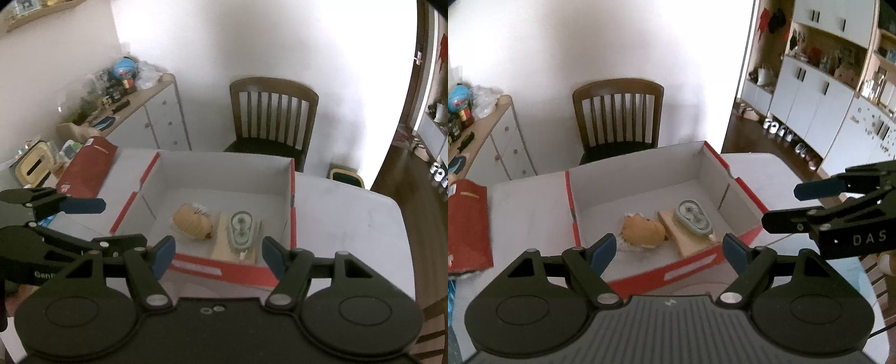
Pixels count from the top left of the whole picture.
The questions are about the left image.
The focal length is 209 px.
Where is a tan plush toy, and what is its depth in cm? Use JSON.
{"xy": [192, 223], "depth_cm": 36.1}
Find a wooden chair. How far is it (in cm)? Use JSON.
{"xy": [273, 118], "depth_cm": 106.1}
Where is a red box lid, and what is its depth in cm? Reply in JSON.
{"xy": [89, 168], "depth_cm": 54.2}
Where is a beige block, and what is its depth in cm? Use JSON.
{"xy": [221, 246], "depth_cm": 35.6}
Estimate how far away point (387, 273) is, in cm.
28.7
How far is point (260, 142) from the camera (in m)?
1.14
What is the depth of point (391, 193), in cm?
134.4
